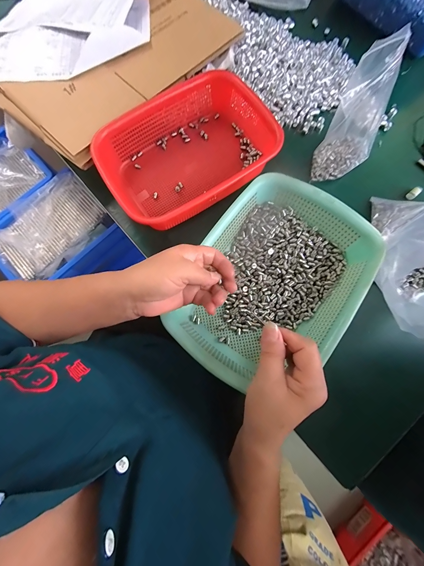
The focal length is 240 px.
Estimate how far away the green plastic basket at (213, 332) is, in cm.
35.9
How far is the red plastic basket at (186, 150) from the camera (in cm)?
43.1
